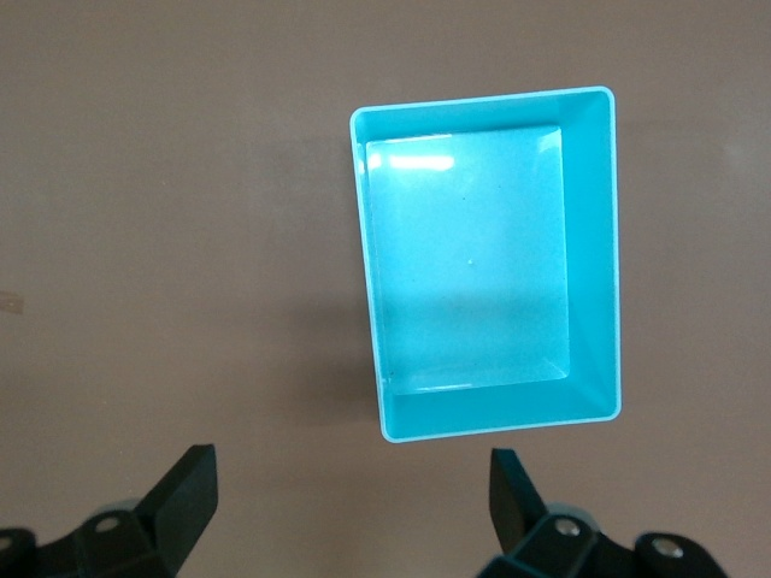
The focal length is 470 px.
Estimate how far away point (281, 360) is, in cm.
54.7
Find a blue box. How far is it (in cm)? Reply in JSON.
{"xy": [488, 193], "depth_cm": 52.7}
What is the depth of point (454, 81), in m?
0.511
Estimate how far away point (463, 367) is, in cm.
55.2
